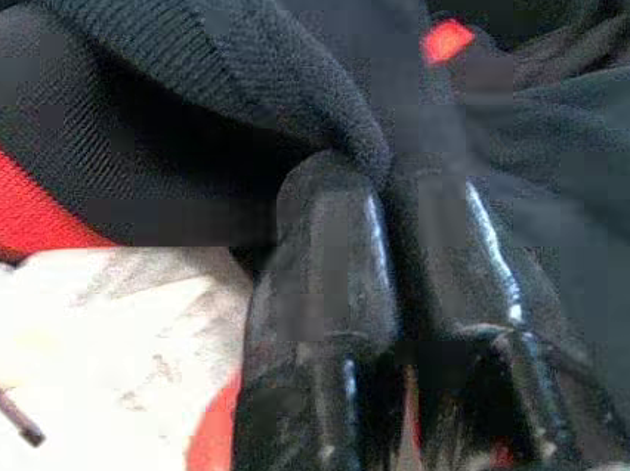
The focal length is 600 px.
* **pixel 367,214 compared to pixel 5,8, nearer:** pixel 367,214
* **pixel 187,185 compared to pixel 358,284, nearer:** pixel 358,284
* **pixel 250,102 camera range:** 8.5 centimeters
